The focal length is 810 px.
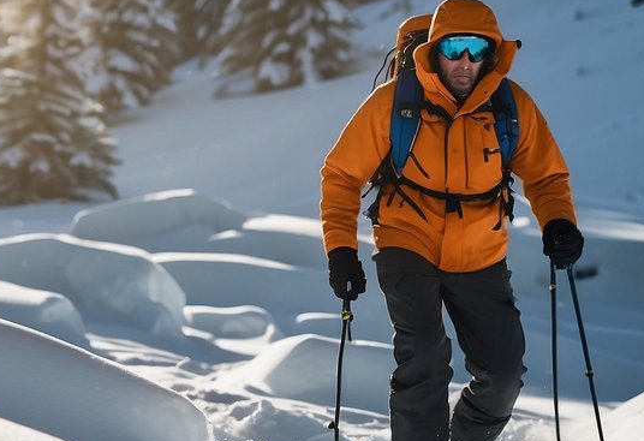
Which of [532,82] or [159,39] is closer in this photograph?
[532,82]

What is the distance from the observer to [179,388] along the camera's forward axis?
500 centimetres

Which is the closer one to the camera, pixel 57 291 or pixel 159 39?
pixel 57 291

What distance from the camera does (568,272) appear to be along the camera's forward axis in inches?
162

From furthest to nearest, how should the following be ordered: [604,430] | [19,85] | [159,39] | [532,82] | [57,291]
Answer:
[159,39]
[532,82]
[19,85]
[57,291]
[604,430]

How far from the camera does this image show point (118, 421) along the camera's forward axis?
11.2 ft

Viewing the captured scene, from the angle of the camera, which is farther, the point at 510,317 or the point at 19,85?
the point at 19,85

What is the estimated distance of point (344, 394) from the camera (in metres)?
5.39

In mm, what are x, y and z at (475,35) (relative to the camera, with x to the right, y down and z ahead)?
(603, -756, 3500)

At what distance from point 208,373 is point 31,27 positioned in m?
16.8

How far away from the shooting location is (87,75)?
20658 millimetres

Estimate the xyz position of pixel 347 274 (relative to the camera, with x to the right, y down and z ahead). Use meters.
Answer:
(0.10, 0.24, 3.63)

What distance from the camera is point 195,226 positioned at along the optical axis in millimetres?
10674

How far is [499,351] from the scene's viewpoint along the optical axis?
3.62m

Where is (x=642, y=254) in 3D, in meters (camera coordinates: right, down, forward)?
(3.46, 0.39, 9.74)

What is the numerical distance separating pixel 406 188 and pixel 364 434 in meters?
1.67

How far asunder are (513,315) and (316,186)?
1304 cm

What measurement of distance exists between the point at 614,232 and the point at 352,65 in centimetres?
1846

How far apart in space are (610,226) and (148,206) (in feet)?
20.2

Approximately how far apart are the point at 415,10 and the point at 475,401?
3502 centimetres

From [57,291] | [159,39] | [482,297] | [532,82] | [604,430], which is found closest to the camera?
[482,297]

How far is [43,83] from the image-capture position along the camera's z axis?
19137 millimetres

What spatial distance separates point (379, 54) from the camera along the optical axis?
98.2ft
